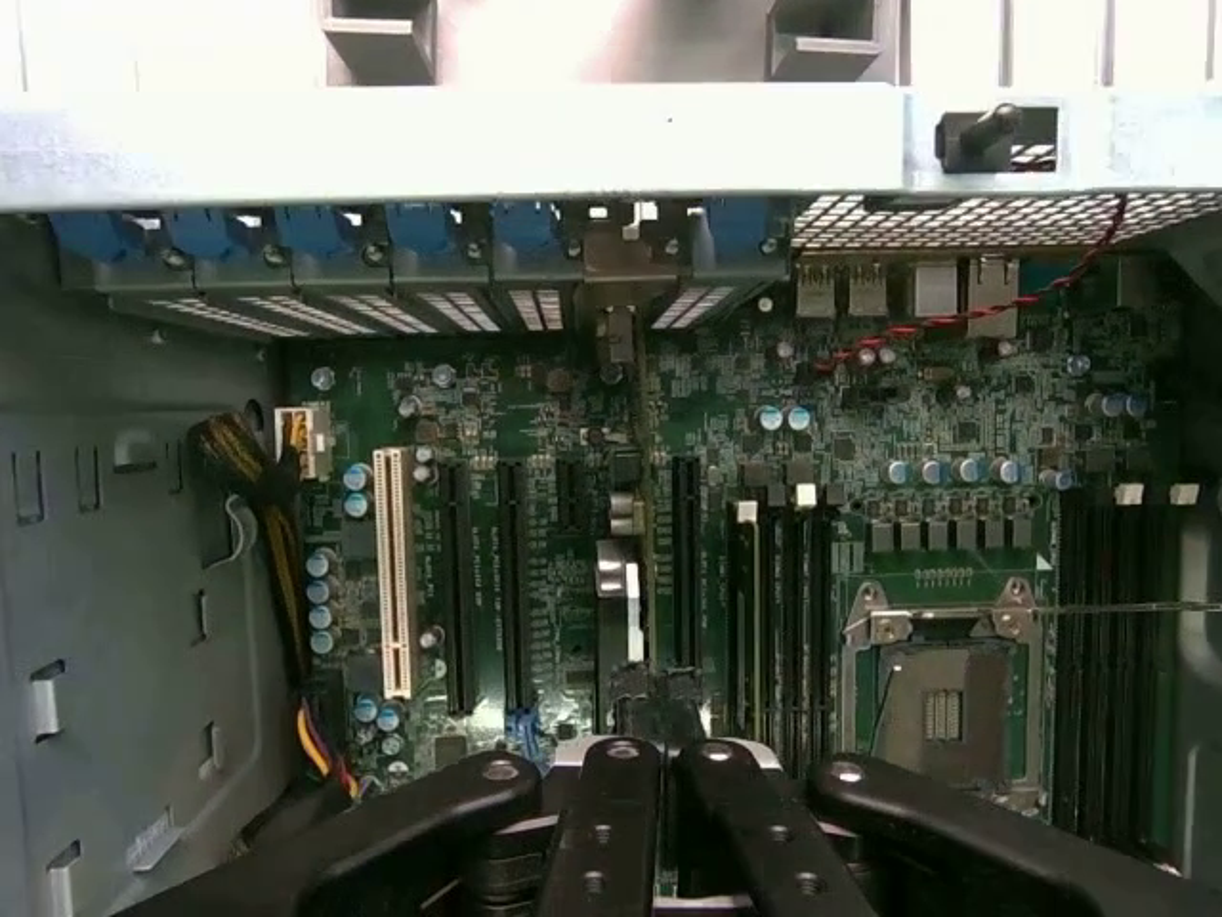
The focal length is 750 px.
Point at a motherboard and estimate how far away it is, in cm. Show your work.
Position in the image: (795, 514)
Endpoints: (307, 556), (1145, 538)
Size in pixels = √((1145 - 307)² + (556 - 538)²) = 838 px
Real size ≈ 30.3 cm
Depth = focal length · real size / size in pixels = 750 · 30.3 / 838 = 27.1 cm
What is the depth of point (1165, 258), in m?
0.247
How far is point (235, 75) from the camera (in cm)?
26.8
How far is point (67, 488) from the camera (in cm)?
15.5
